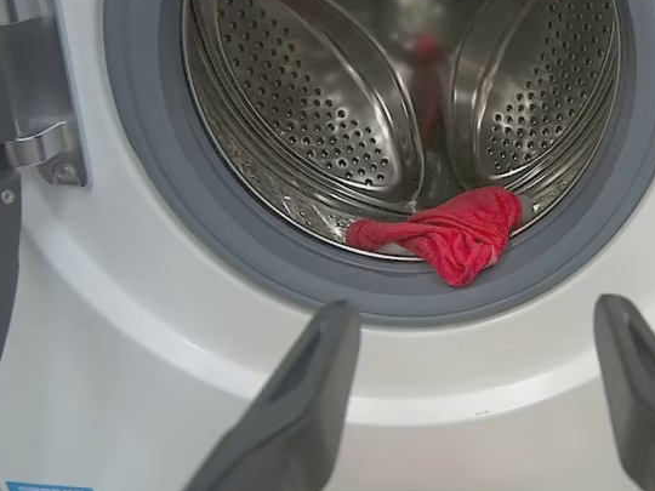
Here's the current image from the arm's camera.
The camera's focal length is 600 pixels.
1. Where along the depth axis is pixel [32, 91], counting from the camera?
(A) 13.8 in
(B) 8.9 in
A
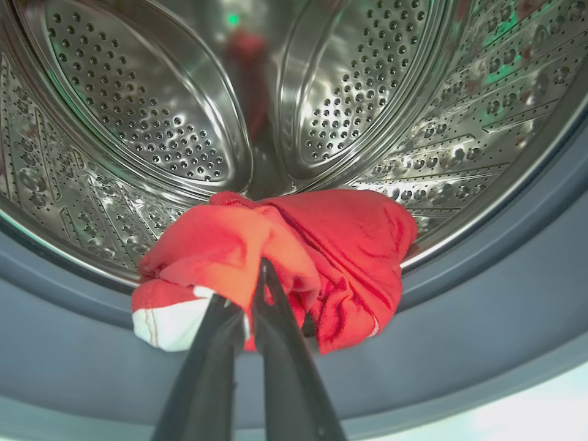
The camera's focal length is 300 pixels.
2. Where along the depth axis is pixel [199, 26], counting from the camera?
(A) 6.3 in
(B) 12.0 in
B
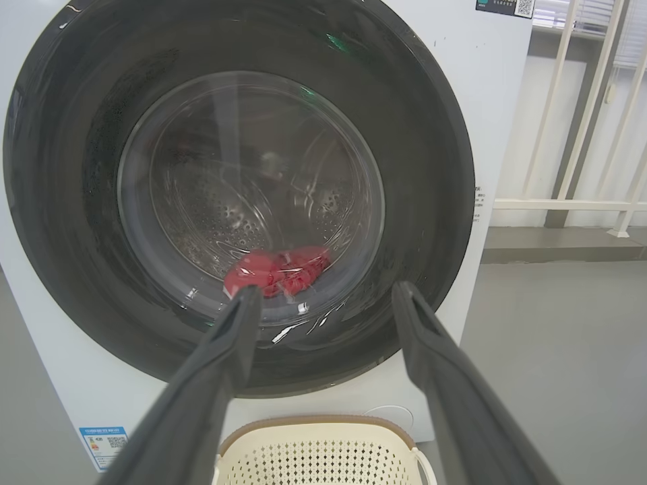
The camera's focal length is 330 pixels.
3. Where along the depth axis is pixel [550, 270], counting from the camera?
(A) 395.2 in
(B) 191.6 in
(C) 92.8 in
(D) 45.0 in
D
